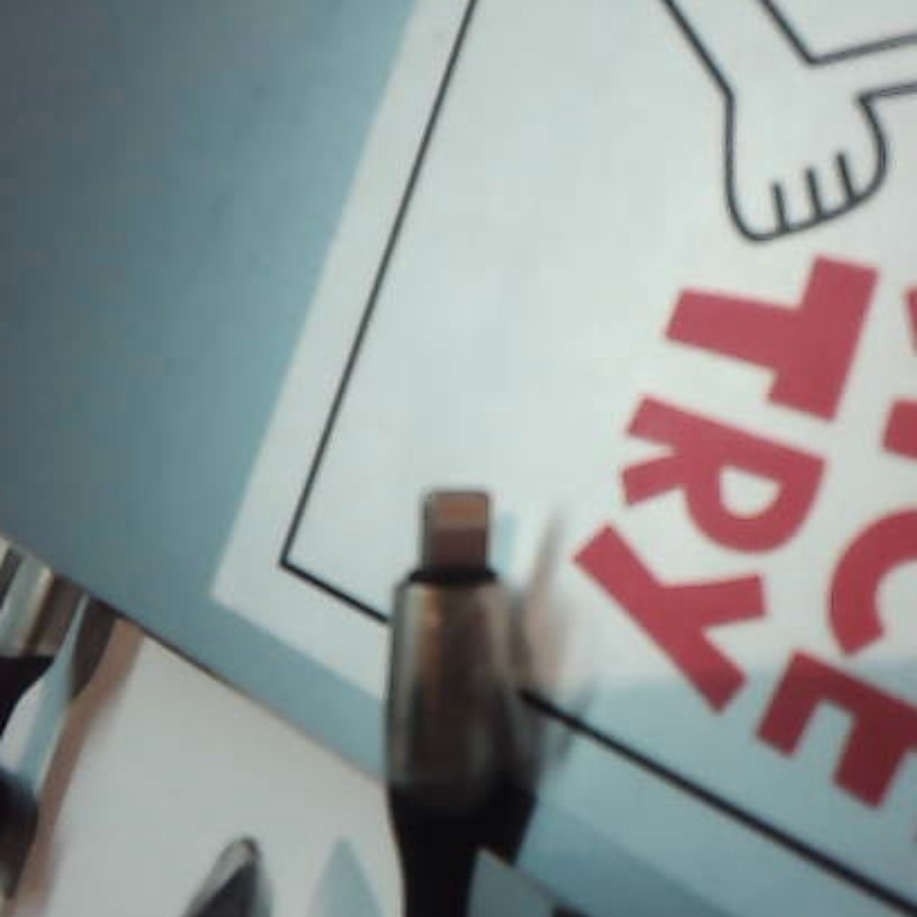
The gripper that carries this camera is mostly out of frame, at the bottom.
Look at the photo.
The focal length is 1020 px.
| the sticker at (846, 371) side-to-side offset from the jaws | 0.036 metres to the right |
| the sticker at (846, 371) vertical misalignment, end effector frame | 0.049 metres up |
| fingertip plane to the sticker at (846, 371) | 0.009 metres |
